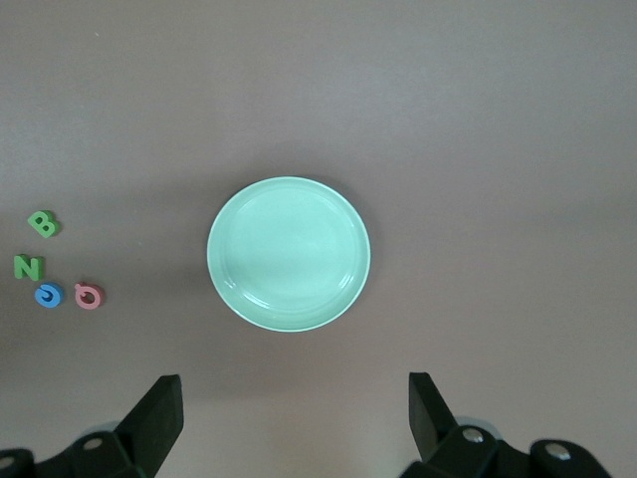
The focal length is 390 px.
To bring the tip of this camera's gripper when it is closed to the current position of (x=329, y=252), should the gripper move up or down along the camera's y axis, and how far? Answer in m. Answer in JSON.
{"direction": "up", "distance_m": 0.045}

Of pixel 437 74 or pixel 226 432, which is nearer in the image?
pixel 437 74

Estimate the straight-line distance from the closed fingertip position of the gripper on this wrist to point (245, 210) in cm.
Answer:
33.6

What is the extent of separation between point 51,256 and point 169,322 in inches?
6.73

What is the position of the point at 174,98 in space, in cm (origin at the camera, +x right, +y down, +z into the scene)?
(-16.9, -16.5, 44.4)

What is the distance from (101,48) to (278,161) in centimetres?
23.3

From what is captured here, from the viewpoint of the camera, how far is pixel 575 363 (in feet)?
1.79

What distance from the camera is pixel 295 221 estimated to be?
48.1cm

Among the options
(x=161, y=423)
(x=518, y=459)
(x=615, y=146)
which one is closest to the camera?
(x=518, y=459)

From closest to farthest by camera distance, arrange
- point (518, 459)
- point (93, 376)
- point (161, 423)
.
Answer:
point (518, 459) → point (161, 423) → point (93, 376)

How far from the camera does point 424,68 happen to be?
0.44m

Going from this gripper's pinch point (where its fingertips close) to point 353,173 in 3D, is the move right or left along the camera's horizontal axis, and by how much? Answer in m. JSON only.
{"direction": "right", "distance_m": 0.051}

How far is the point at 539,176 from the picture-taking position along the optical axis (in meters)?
0.47

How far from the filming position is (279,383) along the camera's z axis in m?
0.55

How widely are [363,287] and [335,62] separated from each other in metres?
0.28

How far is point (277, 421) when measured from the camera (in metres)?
0.56

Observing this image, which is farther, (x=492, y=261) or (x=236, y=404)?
(x=236, y=404)

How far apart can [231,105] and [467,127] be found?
11.04 inches

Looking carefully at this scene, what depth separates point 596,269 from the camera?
508 mm

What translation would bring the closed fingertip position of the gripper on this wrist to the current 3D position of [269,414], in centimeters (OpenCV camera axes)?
(-6.4, 19.4, 39.5)

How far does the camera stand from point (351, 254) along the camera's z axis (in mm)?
490

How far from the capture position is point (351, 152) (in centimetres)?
46.4

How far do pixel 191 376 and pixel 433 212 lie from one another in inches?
15.73

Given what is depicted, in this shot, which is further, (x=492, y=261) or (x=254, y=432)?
(x=254, y=432)

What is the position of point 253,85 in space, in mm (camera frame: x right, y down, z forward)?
(-78, -179, 442)

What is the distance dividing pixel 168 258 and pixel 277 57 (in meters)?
0.28

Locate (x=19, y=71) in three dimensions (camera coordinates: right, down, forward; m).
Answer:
(-0.342, -0.192, 0.434)
